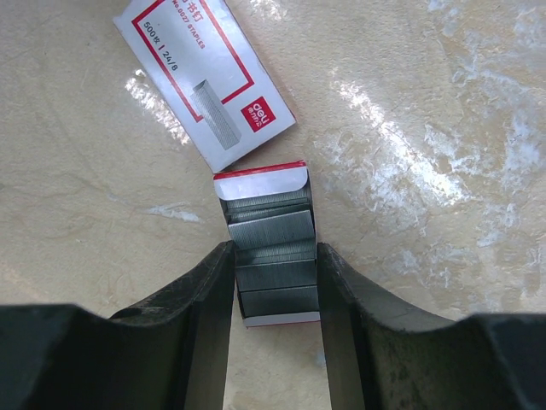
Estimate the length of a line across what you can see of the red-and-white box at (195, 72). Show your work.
Real size: about 3.8 cm
Edges: (163, 95), (246, 39)
Size in the image = sqrt((246 - 163)^2 + (95 - 39)^2) = 100 px
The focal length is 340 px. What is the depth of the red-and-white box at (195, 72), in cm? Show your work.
Depth = focal length * real size / size in the image = 340 * 3.8 / 100 = 12.9 cm
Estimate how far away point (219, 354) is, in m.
0.102
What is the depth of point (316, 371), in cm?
17.1
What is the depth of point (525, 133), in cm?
13.5
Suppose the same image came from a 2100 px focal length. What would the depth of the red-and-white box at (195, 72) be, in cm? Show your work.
Depth = focal length * real size / size in the image = 2100 * 3.8 / 100 = 79.8 cm
